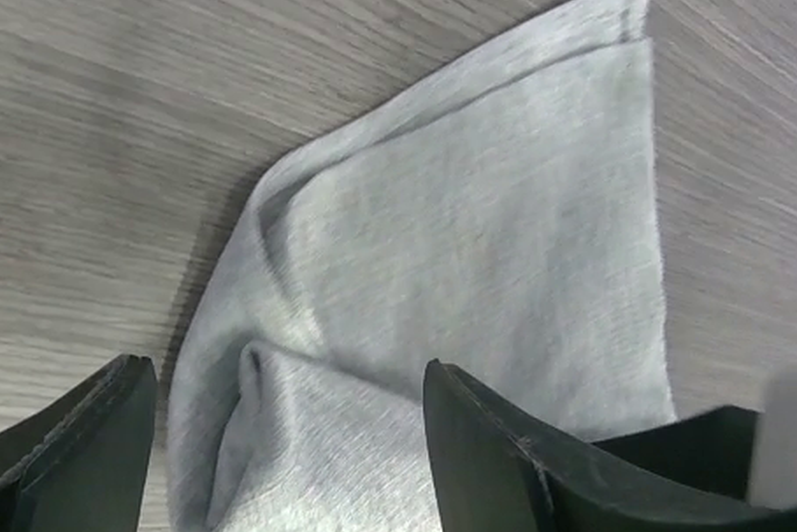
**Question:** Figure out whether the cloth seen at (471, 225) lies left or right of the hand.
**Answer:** right

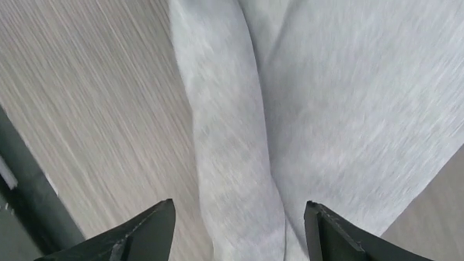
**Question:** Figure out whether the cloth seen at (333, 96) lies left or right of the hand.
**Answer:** right

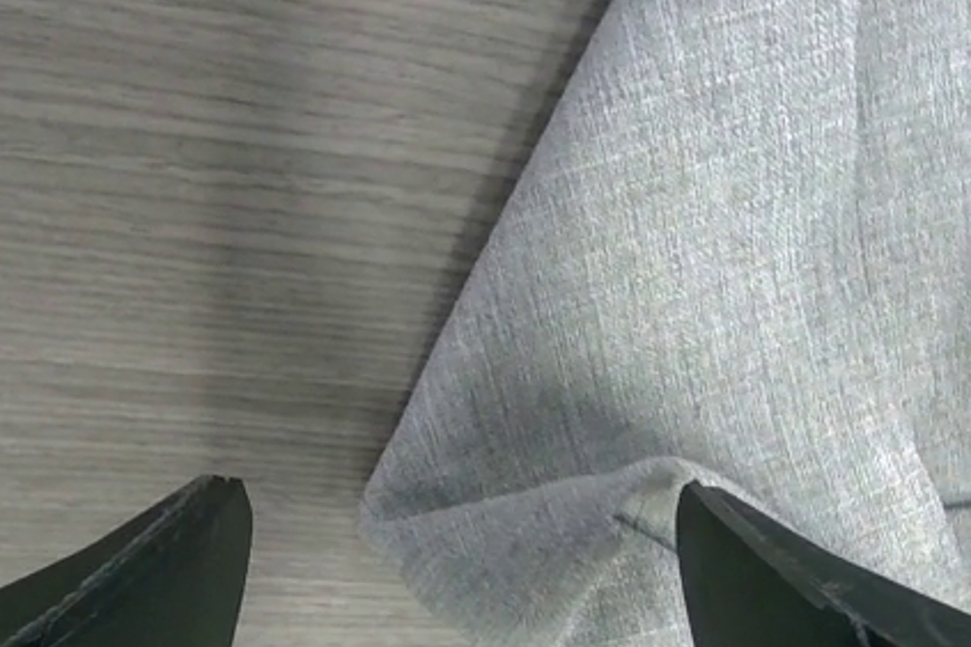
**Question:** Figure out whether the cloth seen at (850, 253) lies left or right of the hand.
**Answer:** right

